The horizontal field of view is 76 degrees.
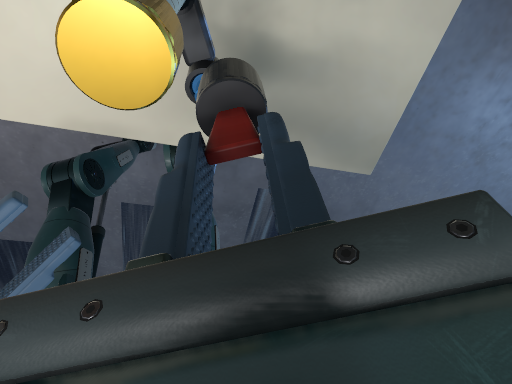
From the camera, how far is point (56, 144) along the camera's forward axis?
1.22 metres

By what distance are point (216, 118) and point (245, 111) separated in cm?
1.5

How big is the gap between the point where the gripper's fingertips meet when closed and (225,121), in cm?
1.2

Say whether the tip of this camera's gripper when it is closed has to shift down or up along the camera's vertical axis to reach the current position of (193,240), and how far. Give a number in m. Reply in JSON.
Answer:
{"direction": "down", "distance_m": 0.037}

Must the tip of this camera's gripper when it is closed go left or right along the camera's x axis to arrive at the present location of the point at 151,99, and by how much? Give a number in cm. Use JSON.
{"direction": "left", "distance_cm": 2.1}

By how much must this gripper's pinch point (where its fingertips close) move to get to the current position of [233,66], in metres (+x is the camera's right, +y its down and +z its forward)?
(-0.002, -0.043, 0.021)

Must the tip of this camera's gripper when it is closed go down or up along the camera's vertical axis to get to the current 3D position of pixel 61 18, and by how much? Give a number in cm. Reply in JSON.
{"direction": "up", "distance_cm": 2.1}

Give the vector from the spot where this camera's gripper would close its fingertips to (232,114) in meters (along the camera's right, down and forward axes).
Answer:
(-0.001, -0.015, 0.009)

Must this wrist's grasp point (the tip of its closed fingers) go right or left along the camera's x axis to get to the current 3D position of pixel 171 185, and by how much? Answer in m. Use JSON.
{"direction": "left", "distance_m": 0.020}

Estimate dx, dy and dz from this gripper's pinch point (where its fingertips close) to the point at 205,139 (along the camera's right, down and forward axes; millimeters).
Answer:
(-50, -39, 236)

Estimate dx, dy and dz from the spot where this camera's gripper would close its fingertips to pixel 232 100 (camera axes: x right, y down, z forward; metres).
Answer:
(-0.002, -0.023, 0.013)

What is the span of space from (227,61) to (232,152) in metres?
0.07

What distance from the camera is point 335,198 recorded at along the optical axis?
149.1 cm

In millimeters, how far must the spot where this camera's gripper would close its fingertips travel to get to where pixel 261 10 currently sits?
217

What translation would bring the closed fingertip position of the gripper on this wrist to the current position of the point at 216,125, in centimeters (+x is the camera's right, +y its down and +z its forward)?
(-0.9, -0.8, 0.3)

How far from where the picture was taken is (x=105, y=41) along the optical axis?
0.09 m

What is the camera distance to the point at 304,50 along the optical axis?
333 millimetres

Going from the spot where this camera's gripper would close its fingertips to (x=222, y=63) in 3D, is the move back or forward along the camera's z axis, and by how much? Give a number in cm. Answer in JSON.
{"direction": "forward", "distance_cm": 2.6}

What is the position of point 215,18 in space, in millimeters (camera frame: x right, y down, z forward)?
(-38, -164, 309)
